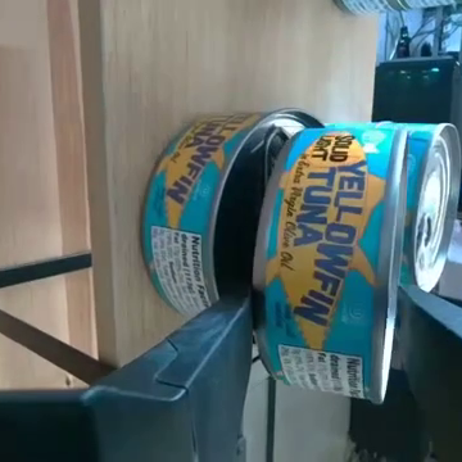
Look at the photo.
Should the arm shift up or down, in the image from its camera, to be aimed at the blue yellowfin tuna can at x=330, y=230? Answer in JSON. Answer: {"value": "up"}
